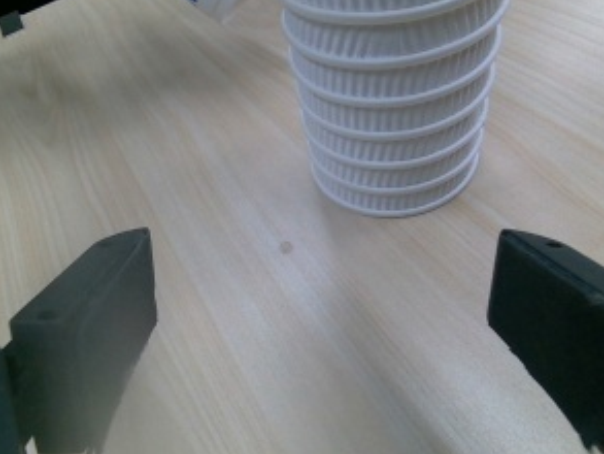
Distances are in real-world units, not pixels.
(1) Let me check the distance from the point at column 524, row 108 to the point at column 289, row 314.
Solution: about 15.6 cm
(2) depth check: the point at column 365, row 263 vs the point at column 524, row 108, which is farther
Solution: the point at column 524, row 108
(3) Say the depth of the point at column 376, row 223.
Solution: about 19.6 cm
